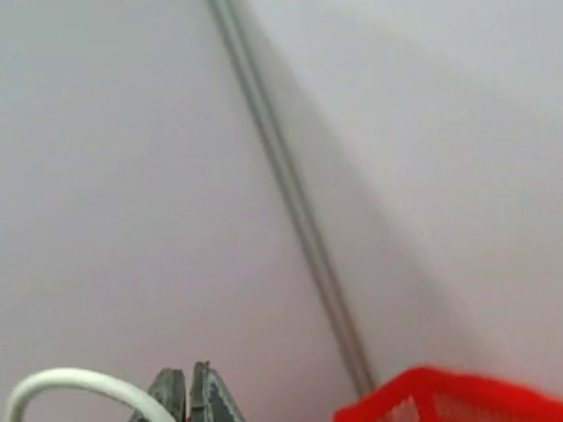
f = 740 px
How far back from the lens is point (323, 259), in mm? 1125 mm
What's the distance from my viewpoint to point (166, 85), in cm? 100.0 cm
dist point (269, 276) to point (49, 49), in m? 0.437 m
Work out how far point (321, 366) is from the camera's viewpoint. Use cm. 113.4 cm
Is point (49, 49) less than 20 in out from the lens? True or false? False
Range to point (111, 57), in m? 0.957 m
